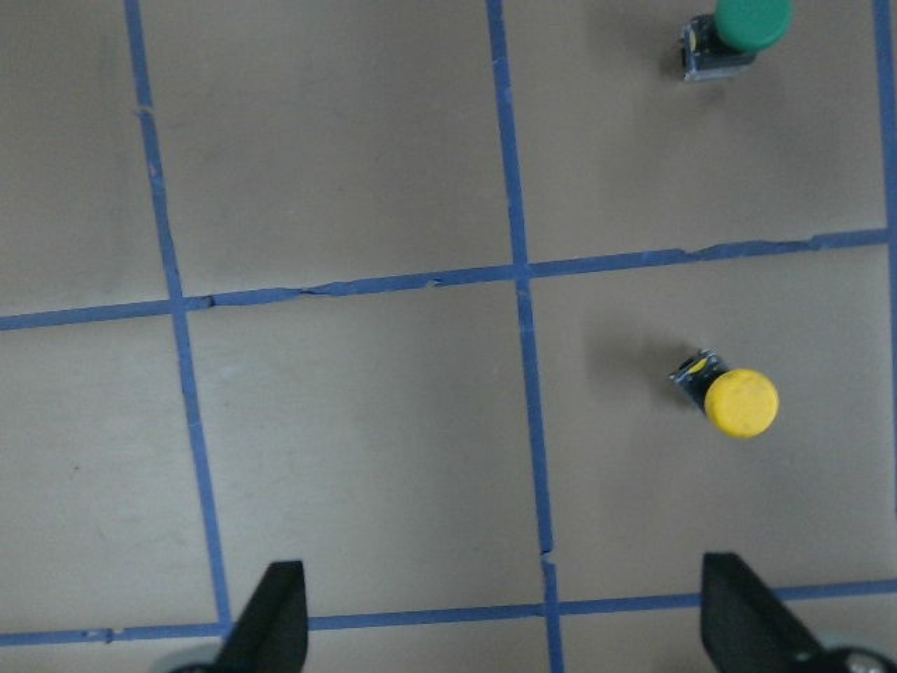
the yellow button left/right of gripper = right
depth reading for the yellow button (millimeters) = 360
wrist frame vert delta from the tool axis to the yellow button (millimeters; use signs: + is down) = -1
